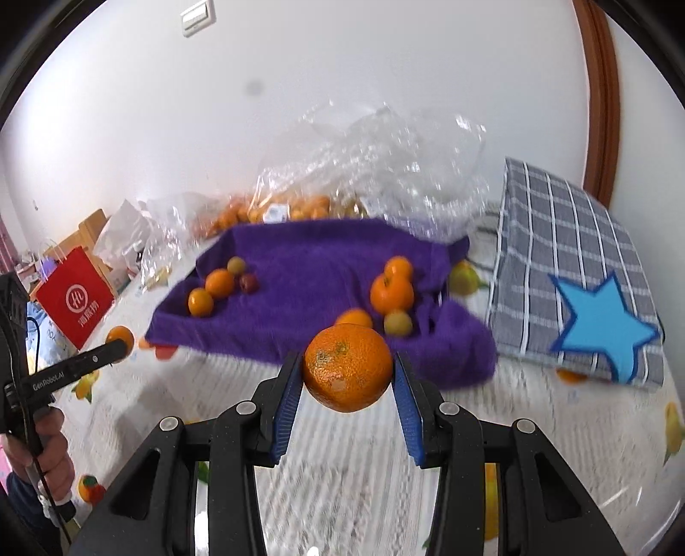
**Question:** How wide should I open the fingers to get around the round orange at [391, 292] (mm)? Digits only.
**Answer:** 41

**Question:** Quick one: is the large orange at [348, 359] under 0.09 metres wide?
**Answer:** yes

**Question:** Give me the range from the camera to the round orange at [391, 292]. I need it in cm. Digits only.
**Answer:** 23.8

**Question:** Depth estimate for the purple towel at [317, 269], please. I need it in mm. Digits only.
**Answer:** 332

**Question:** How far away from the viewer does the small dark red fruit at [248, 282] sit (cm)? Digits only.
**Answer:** 30.7

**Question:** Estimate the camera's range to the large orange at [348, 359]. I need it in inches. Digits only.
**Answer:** 4.1

